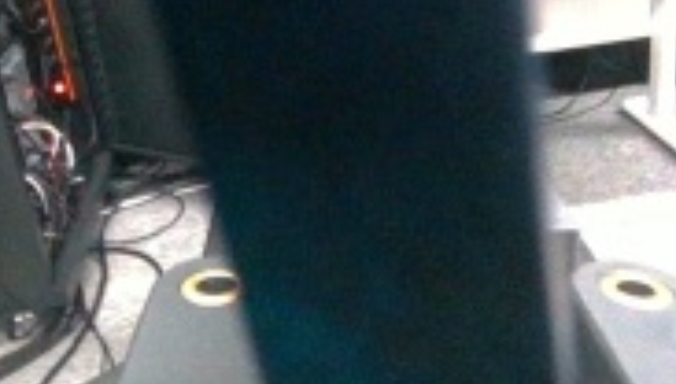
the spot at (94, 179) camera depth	6.1 ft.
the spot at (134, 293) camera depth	5.4 ft.
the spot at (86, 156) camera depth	6.1 ft.
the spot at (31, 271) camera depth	4.9 ft.
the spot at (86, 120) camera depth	6.3 ft.
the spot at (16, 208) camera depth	4.7 ft.
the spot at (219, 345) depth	0.2 ft.
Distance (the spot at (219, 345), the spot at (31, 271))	5.1 ft.
